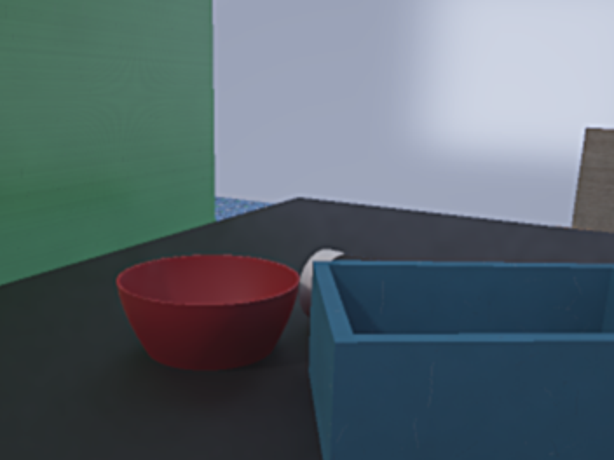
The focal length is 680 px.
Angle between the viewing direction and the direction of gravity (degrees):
78
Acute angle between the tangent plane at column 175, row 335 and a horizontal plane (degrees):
71
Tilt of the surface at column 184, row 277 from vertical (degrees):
15
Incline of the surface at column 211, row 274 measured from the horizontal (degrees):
76
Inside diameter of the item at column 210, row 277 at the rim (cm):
10.0
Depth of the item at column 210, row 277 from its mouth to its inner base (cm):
3.6
